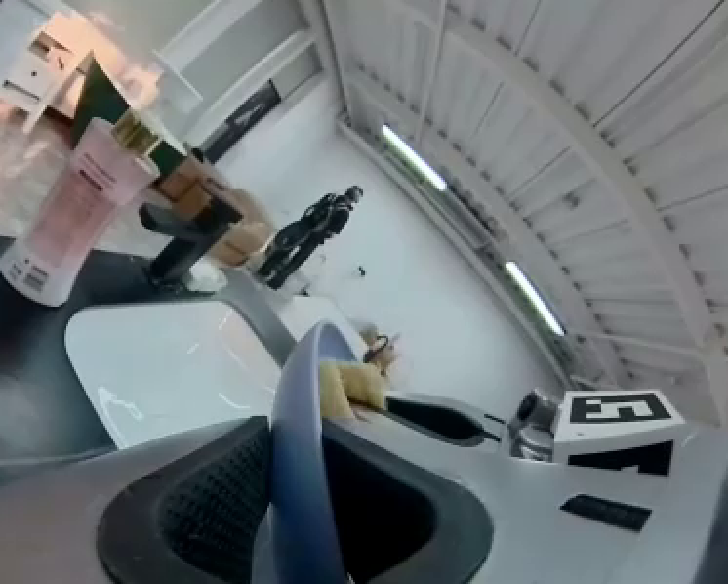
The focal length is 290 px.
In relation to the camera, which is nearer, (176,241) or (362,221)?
(176,241)

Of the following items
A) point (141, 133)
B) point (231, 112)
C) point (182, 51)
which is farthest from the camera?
point (231, 112)

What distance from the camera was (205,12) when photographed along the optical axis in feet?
5.683

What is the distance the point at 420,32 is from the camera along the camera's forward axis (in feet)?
7.206

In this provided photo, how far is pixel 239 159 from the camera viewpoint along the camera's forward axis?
3.495m

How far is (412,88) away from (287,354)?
3500mm

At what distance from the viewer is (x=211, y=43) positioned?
2.025 m

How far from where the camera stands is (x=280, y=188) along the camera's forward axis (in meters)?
4.694

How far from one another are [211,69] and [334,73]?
187.0 cm

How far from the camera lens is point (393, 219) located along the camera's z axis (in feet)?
15.420

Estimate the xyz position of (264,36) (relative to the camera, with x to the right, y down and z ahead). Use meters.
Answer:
(-0.904, -2.770, 2.412)

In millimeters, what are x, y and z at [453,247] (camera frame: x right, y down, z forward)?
(1410, -683, 4690)

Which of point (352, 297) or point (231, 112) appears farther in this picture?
point (352, 297)

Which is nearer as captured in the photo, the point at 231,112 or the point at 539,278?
the point at 231,112

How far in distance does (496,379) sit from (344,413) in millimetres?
5209

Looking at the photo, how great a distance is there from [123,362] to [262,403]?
0.265 meters

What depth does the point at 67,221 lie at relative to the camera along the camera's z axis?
159 mm

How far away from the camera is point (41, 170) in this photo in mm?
1012

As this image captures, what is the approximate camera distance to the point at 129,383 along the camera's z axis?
0.798ft

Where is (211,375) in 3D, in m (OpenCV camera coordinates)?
(-0.221, 0.131, 0.396)

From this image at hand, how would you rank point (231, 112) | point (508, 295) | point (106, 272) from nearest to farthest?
point (106, 272) → point (231, 112) → point (508, 295)

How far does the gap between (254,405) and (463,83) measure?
3092mm

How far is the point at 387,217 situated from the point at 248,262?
2382 millimetres
